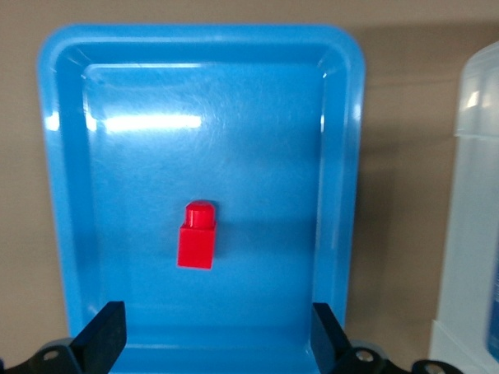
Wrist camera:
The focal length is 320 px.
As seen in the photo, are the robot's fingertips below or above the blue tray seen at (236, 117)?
The robot's fingertips appear below the blue tray seen at (236, 117) in the photo.
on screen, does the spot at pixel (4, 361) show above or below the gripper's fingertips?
In the 2D image, the spot at pixel (4, 361) is below the gripper's fingertips.
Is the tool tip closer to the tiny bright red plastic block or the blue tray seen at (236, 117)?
Pretty sure it's the tiny bright red plastic block.
